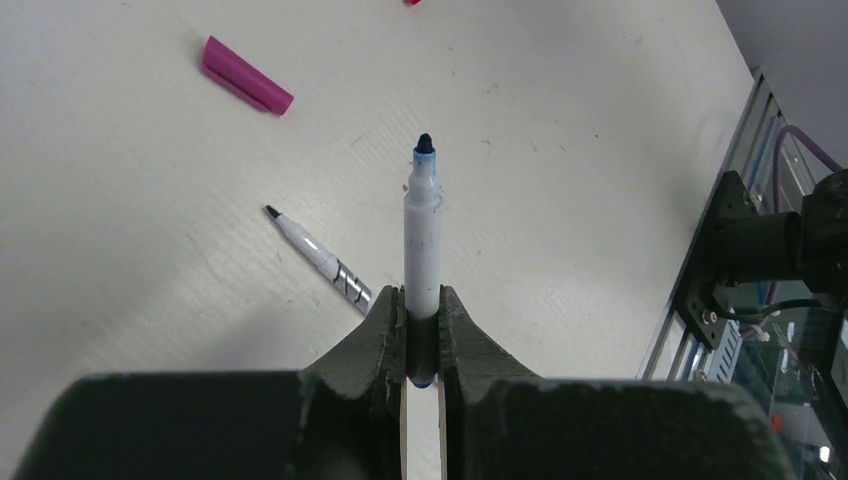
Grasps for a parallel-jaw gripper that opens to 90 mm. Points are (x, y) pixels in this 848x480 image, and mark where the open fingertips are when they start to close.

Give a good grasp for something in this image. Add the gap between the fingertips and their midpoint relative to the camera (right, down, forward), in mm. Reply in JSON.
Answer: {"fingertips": [[224, 111], [265, 57]], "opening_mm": 35, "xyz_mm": [-84, -73, 198]}

